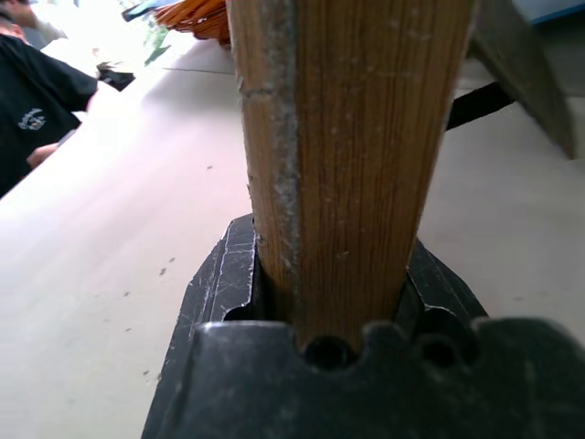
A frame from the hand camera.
please estimate depth for the surface at column 197, row 304
Give it in centimeters. Answer in JSON.
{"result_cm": 6.5}
how far between the surface at column 273, row 238 and the surface at column 215, row 313
Give it in centimeters. Answer in JSON.
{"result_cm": 1.6}
does the camera sit more than 2 centimetres from the surface at column 450, row 392
Answer in JSON.
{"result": true}
Find the distance between the surface at column 439, row 281 and the camera. Give it in centimeters. Answer in JSON.
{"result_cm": 7.1}
Depth of the surface at column 262, row 206 from the viewer in centimeters? Answer in JSON.
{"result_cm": 6.2}
How long would a straight line from the surface at column 197, row 304 to the surface at column 262, row 206 be in centimeters? Answer in JSON.
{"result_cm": 2.1}
What's the length of the vector from the surface at column 439, row 281 to the surface at column 450, row 392 in centimeters? Answer in JSON.
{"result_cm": 2.4}
